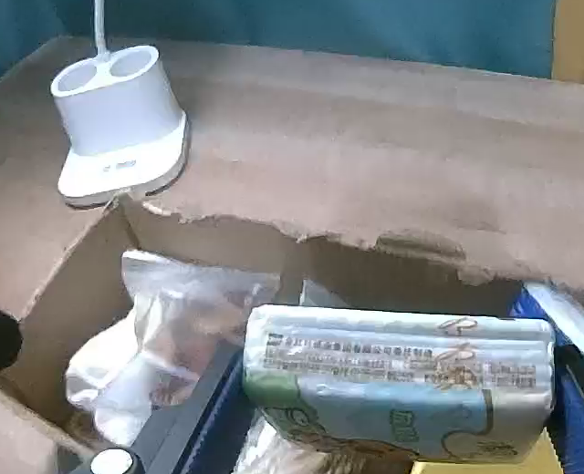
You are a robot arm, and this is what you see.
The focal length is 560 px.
i need the depth for the spot at pixel (306, 223)
a) 0.236 m b) 0.348 m

b)

depth of the box seen at (186, 239)
a) 0.278 m b) 0.937 m c) 0.510 m d) 1.720 m

a)

Assess if the spot at pixel (66, 100) is at a larger distance from the camera than the pack seen at (401, 376).
a) No b) Yes

b)

